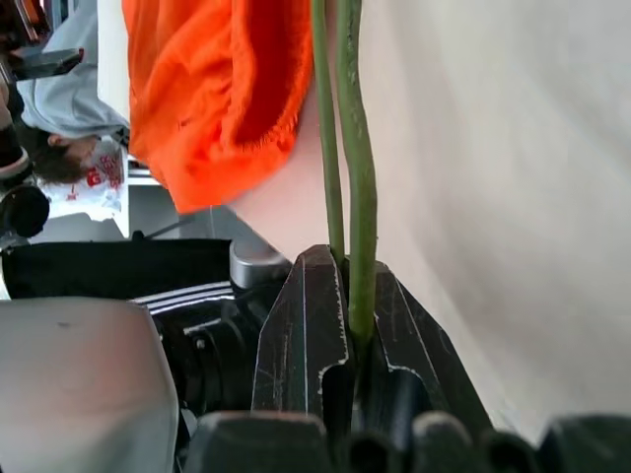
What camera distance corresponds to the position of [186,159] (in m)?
0.231

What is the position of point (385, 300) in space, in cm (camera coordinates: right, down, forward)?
(1.3, 1.1, 6.9)

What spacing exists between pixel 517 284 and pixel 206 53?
19.5 centimetres

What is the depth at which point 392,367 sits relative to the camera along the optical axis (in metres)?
0.059

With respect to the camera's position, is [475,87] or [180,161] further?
[180,161]

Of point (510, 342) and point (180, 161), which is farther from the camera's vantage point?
point (180, 161)

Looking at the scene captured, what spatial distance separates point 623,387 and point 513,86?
7.8 centimetres

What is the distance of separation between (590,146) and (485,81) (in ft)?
0.111

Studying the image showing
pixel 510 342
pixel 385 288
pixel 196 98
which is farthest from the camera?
pixel 196 98

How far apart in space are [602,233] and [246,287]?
1.365 ft

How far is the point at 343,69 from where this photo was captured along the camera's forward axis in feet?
0.219

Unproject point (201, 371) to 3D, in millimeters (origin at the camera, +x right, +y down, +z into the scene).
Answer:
(-84, 105, 300)

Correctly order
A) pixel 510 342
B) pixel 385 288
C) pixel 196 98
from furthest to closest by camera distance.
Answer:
pixel 196 98 → pixel 510 342 → pixel 385 288

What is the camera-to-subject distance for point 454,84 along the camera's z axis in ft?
0.386

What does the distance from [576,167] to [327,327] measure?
2.94 inches

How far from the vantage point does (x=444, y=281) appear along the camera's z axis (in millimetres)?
125

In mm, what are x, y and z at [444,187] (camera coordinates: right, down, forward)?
(42, -15, 123)

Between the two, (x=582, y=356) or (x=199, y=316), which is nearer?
(x=582, y=356)

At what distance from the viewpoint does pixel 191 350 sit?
308 millimetres

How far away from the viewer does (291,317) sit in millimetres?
65

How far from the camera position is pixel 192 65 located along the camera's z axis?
23.1cm

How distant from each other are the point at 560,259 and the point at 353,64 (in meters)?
0.072

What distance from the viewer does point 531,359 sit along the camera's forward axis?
4.05 inches
